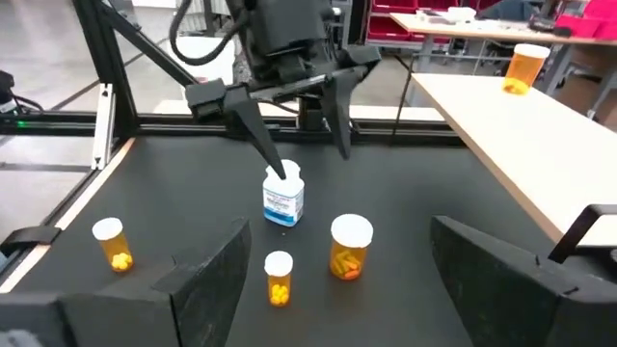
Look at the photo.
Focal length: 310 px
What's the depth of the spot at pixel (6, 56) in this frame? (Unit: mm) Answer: 3378 mm, roughly.
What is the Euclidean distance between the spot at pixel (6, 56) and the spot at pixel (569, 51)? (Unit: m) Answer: 5.516 m
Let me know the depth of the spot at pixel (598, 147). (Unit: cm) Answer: 35.7 cm from the camera.
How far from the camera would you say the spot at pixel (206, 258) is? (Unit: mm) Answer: I'd estimate 72 mm.
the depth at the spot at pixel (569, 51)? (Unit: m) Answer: The camera is 2.519 m from the spot at pixel (569, 51).
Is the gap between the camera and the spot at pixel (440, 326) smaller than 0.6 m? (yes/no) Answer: Yes
